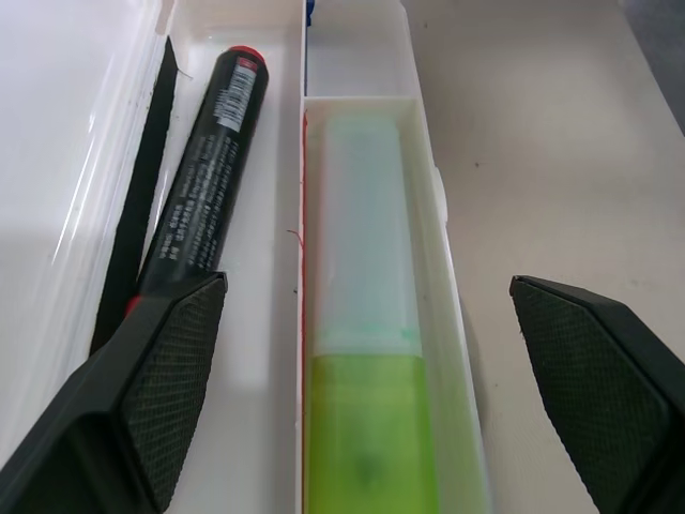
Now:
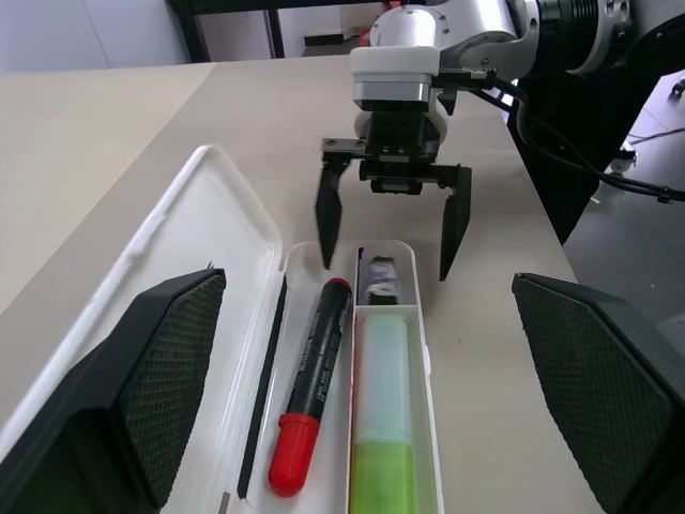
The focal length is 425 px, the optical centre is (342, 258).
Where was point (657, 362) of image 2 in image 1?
on the gripper
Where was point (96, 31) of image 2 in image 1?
out of view
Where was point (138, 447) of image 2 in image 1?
on the gripper
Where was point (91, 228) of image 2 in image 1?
out of view
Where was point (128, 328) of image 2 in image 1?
on the gripper
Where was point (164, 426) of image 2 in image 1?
on the gripper
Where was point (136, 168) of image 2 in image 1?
out of view
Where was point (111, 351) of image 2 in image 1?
on the gripper
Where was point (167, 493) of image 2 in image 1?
on the gripper
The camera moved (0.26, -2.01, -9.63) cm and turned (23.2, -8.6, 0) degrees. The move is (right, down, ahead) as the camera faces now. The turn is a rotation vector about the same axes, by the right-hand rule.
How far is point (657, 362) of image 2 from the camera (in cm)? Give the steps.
In image 1: it moves with the camera, so can't triangulate
Depth by eye ≈ 6.1 cm
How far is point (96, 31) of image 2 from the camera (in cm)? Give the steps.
In image 1: out of view, so can't triangulate
Depth by eye ≈ 85.5 cm
